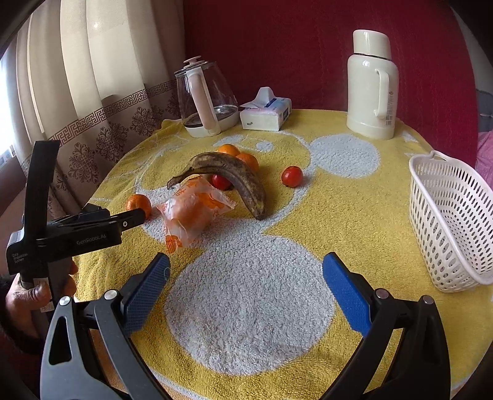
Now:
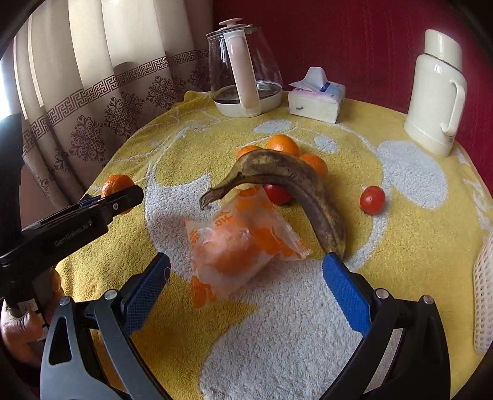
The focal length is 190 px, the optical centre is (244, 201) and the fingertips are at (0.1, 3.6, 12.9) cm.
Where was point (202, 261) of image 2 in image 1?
[170, 220]
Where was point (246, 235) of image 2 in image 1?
[193, 196]
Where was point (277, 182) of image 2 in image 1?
[215, 171]
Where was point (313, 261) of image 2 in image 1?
[244, 219]
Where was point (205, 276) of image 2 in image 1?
[173, 231]
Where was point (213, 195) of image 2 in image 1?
[175, 180]
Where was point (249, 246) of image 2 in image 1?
[196, 202]
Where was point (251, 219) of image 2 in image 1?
[196, 189]
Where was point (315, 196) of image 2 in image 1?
[239, 175]
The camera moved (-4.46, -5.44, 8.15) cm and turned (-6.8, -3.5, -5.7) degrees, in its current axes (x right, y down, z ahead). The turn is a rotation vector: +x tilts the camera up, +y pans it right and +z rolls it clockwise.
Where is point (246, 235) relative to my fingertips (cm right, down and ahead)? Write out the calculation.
Match in image 1: (193, 196)
Lens distortion: small
Corrected for the turn = (193, 196) rotated by (6.8, 3.5, 5.7) degrees = (207, 169)
Parallax in y = 169 - 235 = -66 px
Pixels from centre = 169 - 201 = -32 px
Depth = (focal length * move down - pixels from centre * move ahead) / parallax = (190 * (-5.44) - (-32) * 8.15) / (-66) = (-1033.6 - (-260.8)) / (-66) = -772.8 / (-66) = 11.7 cm
Right of the camera = (x - centre x) * depth / focal length = (246 - 244) * 11.7 / 190 = 0.1 cm
Down from the camera = (y - centre y) * depth / focal length = (235 - 201) * 11.7 / 190 = 2.1 cm
Offset = (right, down, depth) - fingertips = (0.1, 2.1, 11.7) - (0.1, 3.6, 12.9) = (0.0, -1.5, -1.2) cm
Would closing now pinch that exact spot? maybe
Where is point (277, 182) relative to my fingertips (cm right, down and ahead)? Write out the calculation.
Match in image 1: (215, 171)
Lens distortion: small
Corrected for the turn = (215, 171) rotated by (6.8, 3.5, 5.7) degrees = (230, 145)
Parallax in x = 230 - 277 = -47 px
Pixels from centre = 230 - 244 = -14 px
Depth = (focal length * move right - pixels from centre * move ahead) / parallax = (190 * (-4.46) - (-14) * 8.15) / (-47) = (-847.4 - (-114.1)) / (-47) = -733.3 / (-47) = 15.6 cm
Right of the camera = (x - centre x) * depth / focal length = (277 - 244) * 15.6 / 190 = 2.7 cm
Down from the camera = (y - centre y) * depth / focal length = (182 - 201) * 15.6 / 190 = -1.6 cm
Offset = (right, down, depth) - fingertips = (2.7, -1.6, 15.6) - (0.1, 3.6, 12.9) = (2.6, -5.2, 2.7) cm
Would closing now pinch that exact spot? no
